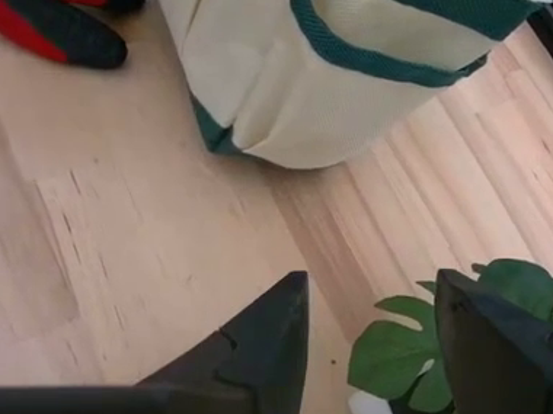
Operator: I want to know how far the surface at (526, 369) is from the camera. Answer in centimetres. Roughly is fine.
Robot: About 6 centimetres
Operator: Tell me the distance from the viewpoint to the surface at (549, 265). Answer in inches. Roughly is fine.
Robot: About 12 inches
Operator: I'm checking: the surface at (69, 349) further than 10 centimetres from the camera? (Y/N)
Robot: Y
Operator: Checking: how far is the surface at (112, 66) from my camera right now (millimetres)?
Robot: About 269 millimetres
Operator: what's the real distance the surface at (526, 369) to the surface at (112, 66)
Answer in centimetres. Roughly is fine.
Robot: About 26 centimetres
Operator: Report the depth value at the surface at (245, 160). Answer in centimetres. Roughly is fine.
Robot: About 27 centimetres
